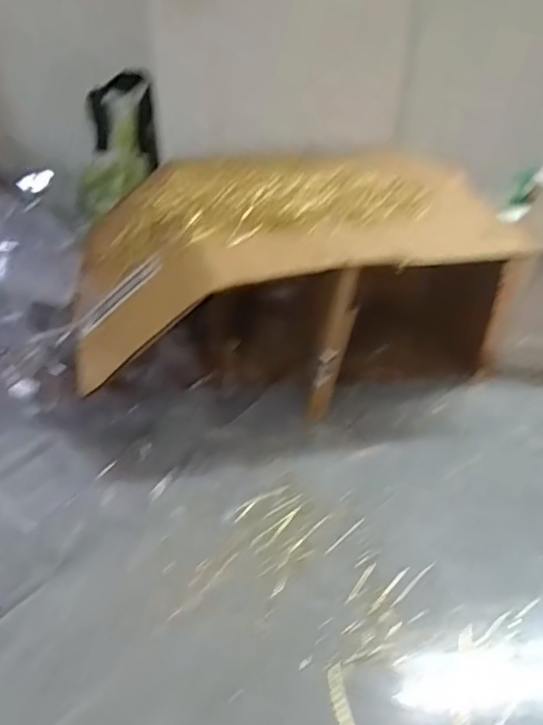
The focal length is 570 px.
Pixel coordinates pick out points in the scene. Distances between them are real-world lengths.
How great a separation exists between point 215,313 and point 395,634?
451mm

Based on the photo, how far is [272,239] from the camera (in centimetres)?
62.5

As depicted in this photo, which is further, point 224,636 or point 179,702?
point 224,636

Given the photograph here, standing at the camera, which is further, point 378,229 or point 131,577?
point 378,229

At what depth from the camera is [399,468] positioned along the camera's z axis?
599 millimetres

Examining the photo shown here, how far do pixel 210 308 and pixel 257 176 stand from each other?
168mm

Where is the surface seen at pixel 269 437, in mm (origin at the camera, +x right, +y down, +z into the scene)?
(-2, 89, 657)

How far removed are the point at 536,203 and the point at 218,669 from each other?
0.654 meters

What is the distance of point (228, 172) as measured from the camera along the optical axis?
73.8cm

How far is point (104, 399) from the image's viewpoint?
687mm

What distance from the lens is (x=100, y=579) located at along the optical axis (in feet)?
1.579

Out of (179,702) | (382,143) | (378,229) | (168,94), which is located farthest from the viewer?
(382,143)

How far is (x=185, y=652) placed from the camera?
0.417 metres

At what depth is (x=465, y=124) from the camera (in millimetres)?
929

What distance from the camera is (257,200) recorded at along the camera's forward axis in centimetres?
68.3

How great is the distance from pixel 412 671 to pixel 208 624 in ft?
0.543

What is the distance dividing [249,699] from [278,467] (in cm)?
26.1

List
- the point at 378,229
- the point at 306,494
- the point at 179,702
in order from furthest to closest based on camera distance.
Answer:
1. the point at 378,229
2. the point at 306,494
3. the point at 179,702

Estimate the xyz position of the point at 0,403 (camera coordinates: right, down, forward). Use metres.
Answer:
(-0.303, 0.049, 0.649)

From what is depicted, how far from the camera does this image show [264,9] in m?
0.807

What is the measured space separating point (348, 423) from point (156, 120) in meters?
0.515

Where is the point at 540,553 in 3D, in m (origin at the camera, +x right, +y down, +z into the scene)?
(0.251, 0.179, 0.500)

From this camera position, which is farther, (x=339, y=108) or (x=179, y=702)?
(x=339, y=108)
